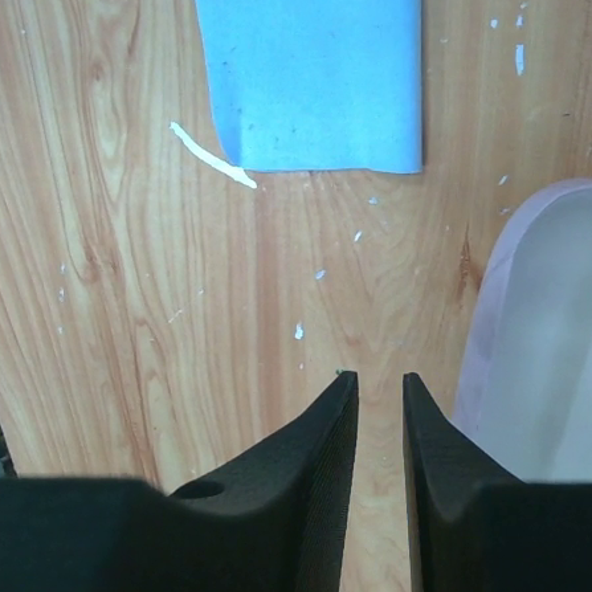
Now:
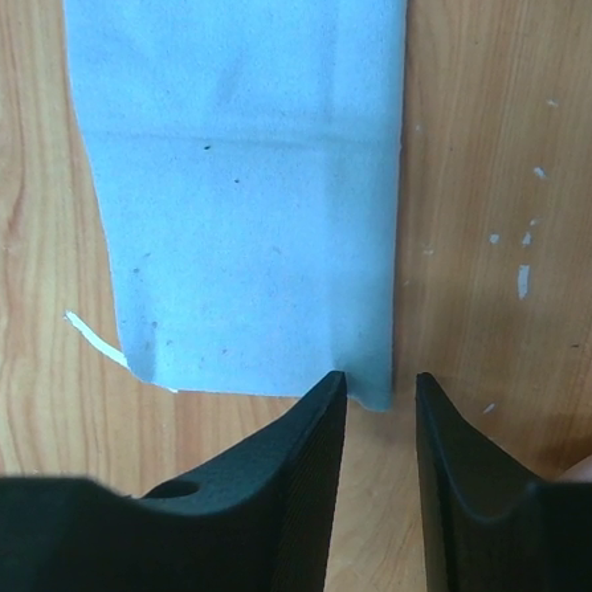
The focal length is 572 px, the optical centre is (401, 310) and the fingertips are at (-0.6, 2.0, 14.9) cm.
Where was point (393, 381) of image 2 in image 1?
[423, 151]
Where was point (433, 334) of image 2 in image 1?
[454, 112]
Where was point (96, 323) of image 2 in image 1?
[193, 130]
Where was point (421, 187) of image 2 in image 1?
out of view
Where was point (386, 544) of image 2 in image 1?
[428, 324]
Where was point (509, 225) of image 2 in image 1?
[504, 10]
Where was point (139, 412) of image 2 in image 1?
[227, 209]
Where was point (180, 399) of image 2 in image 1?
[259, 193]
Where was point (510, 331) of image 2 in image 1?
[513, 105]
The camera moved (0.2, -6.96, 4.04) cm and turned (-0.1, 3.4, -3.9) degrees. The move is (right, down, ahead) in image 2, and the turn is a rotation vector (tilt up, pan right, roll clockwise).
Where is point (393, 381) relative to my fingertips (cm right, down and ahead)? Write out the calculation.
Match in image 1: (423, 151)
Lens distortion: small
Corrected for the turn = (423, 151) rotated by (0.1, -3.4, 3.9) degrees = (400, 151)
Disparity in y = 151 - 381 = -230 px
Pixels from centre = 151 - 310 = -159 px
Depth = (focal length * move down - pixels from centre * move ahead) / disparity = (572 * (-6.96) - (-159) * 4.04) / (-230) = (-3981.12 - (-642.36)) / (-230) = -3338.76 / (-230) = 14.5 cm
Right of the camera = (x - centre x) * depth / focal length = (393 - 401) * 14.5 / 572 = -0.2 cm
Down from the camera = (y - centre y) * depth / focal length = (381 - 310) * 14.5 / 572 = 1.8 cm
Offset = (right, down, depth) - fingertips = (-0.2, 1.8, 14.5) - (-0.6, 2.0, 14.9) = (0.4, -0.2, -0.4) cm
Is that point where the fingertips would close? yes
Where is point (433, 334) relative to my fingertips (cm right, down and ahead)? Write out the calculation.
Match in image 1: (454, 112)
Lens distortion: small
Corrected for the turn = (454, 112) rotated by (0.1, -3.4, 3.9) degrees = (433, 115)
Disparity in y = 115 - 334 = -219 px
Pixels from centre = 115 - 310 = -195 px
Depth = (focal length * move down - pixels from centre * move ahead) / disparity = (572 * (-6.96) - (-195) * 4.04) / (-219) = (-3981.12 - (-787.8)) / (-219) = -3193.32 / (-219) = 14.6 cm
Right of the camera = (x - centre x) * depth / focal length = (433 - 401) * 14.6 / 572 = 0.8 cm
Down from the camera = (y - centre y) * depth / focal length = (334 - 310) * 14.6 / 572 = 0.6 cm
Offset = (right, down, depth) - fingertips = (0.8, 0.6, 14.6) - (-0.6, 2.0, 14.9) = (1.4, -1.4, -0.3) cm
Is that point where the fingertips would close? maybe
